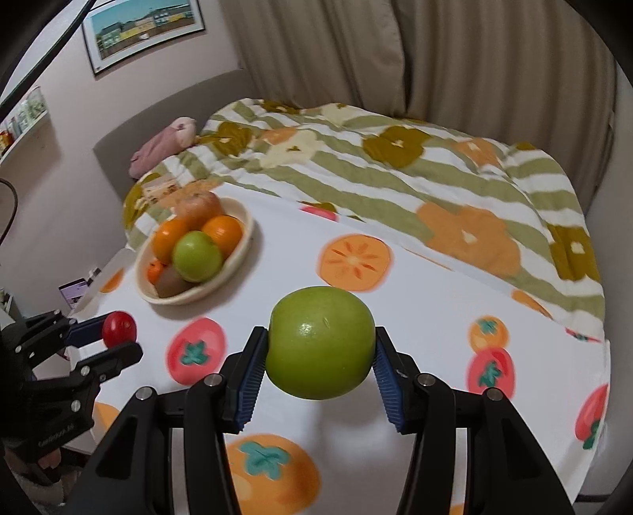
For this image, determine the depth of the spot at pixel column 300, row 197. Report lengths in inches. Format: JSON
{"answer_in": 27.5}
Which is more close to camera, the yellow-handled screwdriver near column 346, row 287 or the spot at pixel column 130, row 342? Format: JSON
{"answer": null}
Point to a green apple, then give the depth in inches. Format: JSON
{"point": [321, 343], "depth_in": 3.5}
